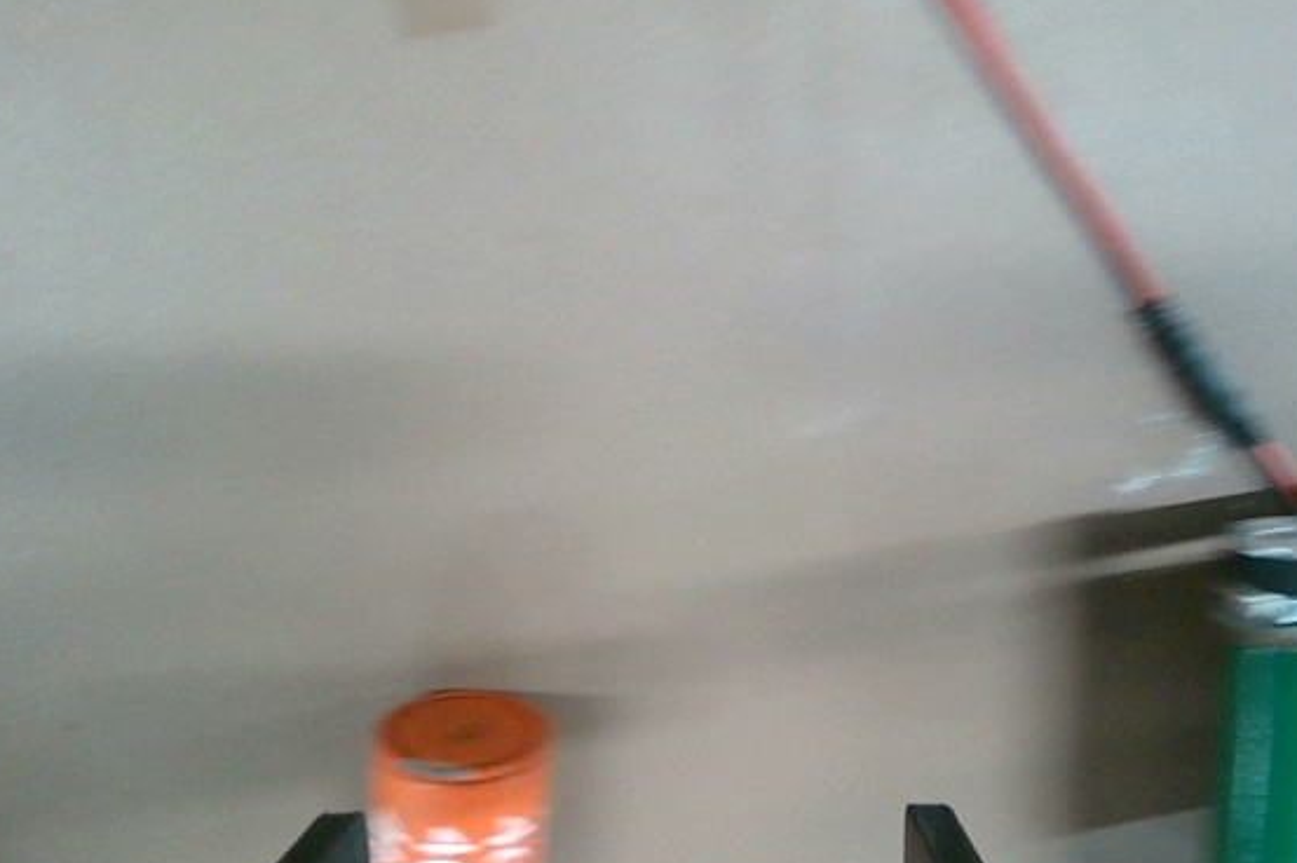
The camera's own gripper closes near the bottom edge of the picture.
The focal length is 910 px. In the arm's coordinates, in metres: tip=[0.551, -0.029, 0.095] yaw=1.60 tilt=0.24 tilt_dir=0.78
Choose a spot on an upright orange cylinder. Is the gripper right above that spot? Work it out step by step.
Upright orange cylinder: at (458, 852)
Spot straight below the gripper: (602, 607)
Error right in the picture ≈ -0.041 m
Error up in the picture ≈ -0.047 m
Picture right, in the arm's axes = (cos(yaw), sin(yaw)) = (cos(1.60), sin(1.60)) = (-0.029, 1.000)
Picture up, in the arm's axes = (-sin(yaw), cos(yaw)) = (-1.000, -0.029)
Move = error right × picture right + error up × picture up = -0.041 × (-0.029, 1.000) + (-0.047) × (-1.000, -0.029) = (0.048, -0.040) m
Goal = tip + move = (0.551, -0.029) + (0.048, -0.040) = (0.599, -0.069) m
Distance to move = √(0.048² + (-0.040)²) = 0.062 m
Lined up (within 0.02 m)? 0.062 ≥ 0.02, so no
